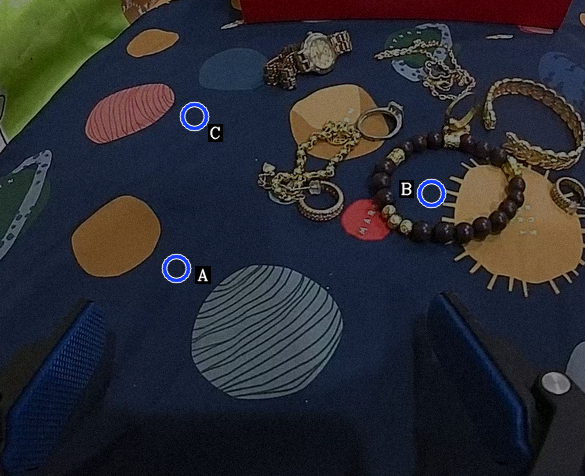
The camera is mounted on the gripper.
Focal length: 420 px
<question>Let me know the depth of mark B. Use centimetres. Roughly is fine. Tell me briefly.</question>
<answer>Depth: 16 cm.</answer>
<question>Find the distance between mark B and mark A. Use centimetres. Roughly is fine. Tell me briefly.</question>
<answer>Straight line: 10 cm.</answer>
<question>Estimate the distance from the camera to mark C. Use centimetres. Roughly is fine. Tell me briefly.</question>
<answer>19 cm, roughly.</answer>
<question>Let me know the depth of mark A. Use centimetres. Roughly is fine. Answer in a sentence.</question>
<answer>It's roughly 15 cm from the lens.</answer>
